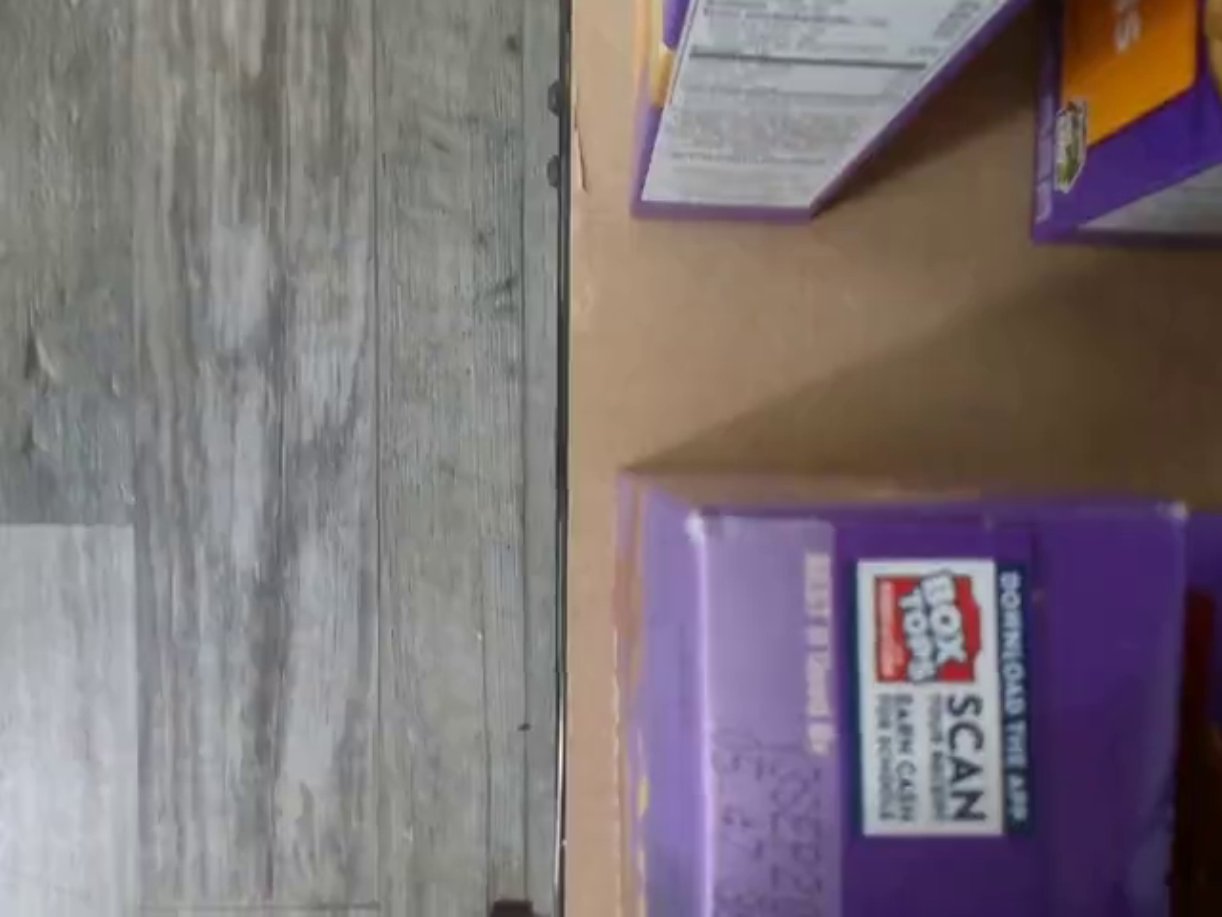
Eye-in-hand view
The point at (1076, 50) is 0.028 meters above the tabletop.
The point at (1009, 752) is 0.202 meters above the tabletop.
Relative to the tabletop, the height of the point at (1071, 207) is 0.024 meters.
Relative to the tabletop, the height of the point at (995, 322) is 0.000 meters.
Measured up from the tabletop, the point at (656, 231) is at 0.000 meters.
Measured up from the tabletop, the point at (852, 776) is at 0.202 meters.
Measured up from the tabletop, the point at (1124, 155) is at 0.050 meters.
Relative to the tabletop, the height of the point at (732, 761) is 0.201 meters.
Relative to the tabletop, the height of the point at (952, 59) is 0.129 meters.
